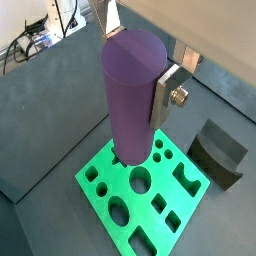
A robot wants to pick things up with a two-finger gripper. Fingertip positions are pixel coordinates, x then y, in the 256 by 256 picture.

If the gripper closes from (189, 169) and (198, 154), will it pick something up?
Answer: No

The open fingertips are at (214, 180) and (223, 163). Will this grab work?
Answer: Yes

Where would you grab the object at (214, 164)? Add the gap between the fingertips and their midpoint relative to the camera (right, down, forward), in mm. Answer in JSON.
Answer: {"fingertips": [[196, 164], [210, 151]], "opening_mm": 54, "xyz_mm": [209, 57, 413]}

